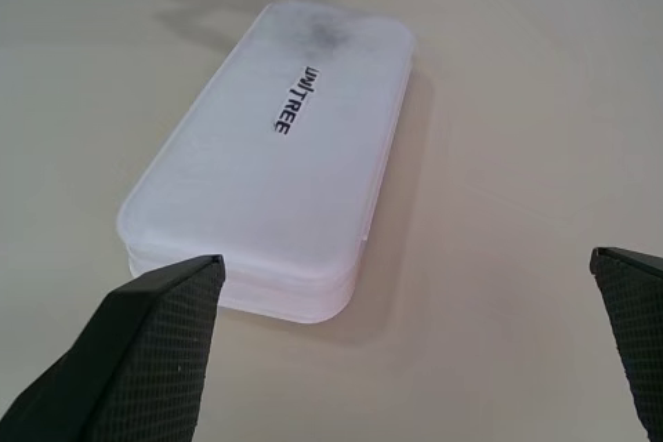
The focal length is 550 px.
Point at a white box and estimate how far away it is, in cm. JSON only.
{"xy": [264, 180], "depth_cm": 17.2}
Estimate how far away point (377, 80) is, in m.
0.219
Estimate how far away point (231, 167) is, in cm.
17.4
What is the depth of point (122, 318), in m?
0.069
